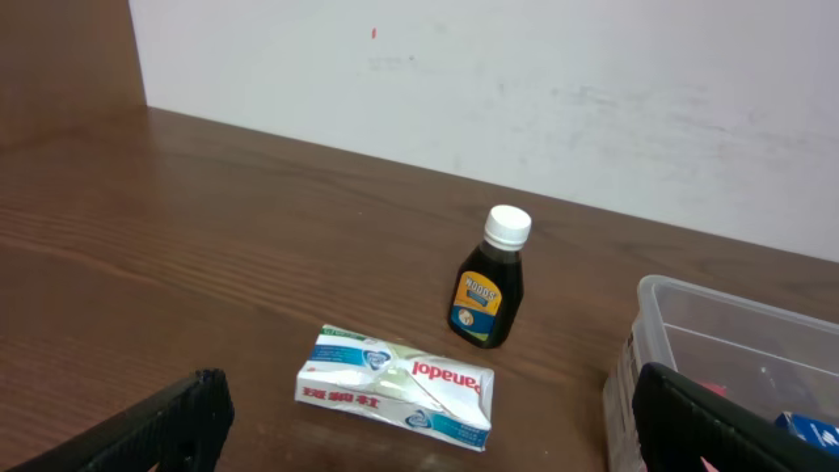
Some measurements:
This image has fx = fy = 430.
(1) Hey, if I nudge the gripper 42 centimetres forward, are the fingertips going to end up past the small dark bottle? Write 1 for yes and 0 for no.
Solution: 1
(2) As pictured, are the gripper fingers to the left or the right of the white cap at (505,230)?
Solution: left
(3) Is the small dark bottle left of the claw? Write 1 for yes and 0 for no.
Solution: 0
